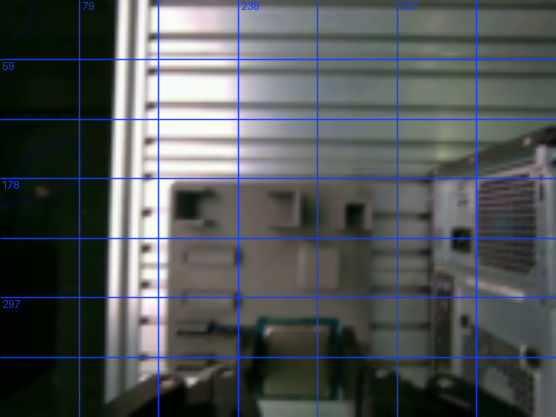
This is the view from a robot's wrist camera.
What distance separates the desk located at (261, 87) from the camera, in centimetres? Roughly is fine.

38 cm

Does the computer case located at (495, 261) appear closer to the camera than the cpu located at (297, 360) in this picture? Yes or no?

no

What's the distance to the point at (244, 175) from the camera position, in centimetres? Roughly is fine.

38 cm

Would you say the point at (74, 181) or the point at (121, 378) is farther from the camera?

the point at (74, 181)

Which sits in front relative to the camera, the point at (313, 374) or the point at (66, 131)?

the point at (313, 374)

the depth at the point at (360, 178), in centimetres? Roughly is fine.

38 cm

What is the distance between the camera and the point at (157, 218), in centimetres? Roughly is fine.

38 cm

